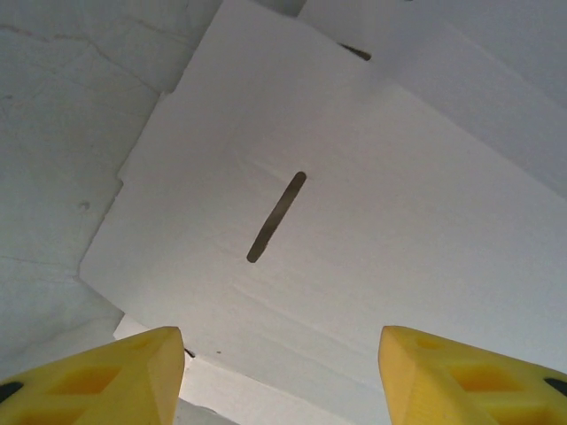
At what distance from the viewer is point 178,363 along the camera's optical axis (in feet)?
0.295

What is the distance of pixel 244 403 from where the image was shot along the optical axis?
0.613 ft

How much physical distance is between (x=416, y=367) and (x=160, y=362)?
0.055 meters

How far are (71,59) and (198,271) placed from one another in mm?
96

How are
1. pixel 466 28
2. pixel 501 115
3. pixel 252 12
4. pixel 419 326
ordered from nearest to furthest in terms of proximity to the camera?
pixel 252 12, pixel 466 28, pixel 501 115, pixel 419 326

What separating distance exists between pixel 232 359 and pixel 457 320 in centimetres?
14.9

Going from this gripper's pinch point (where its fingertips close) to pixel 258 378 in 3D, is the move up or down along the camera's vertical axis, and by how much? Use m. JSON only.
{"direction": "down", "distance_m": 0.053}

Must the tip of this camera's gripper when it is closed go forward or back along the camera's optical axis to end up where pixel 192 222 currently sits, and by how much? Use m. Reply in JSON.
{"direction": "forward", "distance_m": 0.059}

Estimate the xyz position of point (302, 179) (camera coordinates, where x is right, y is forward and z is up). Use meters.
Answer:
(0.011, 0.164, 0.016)

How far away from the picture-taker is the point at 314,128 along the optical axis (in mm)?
159

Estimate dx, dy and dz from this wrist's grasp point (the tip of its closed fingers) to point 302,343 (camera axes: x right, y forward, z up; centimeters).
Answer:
(1.2, 9.7, -3.5)

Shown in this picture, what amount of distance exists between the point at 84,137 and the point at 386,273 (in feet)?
0.532

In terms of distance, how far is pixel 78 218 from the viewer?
13.6cm

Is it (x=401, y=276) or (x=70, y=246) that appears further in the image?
(x=401, y=276)

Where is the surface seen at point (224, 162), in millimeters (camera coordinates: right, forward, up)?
(-23, 149, 22)

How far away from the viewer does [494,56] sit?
0.597 feet

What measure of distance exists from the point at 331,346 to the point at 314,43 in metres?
0.157

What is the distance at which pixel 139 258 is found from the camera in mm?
148

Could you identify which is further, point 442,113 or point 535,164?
point 535,164

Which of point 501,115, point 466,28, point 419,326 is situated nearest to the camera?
point 466,28

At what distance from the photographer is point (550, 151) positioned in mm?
215

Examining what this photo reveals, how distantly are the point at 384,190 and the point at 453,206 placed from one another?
0.162 ft

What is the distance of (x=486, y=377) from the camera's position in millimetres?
70

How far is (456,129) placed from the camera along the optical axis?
0.186m

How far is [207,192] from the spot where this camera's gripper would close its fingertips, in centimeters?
7.9

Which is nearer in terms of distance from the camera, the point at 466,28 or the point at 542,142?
the point at 466,28

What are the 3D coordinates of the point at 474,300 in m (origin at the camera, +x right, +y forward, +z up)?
(0.129, 0.227, -0.057)
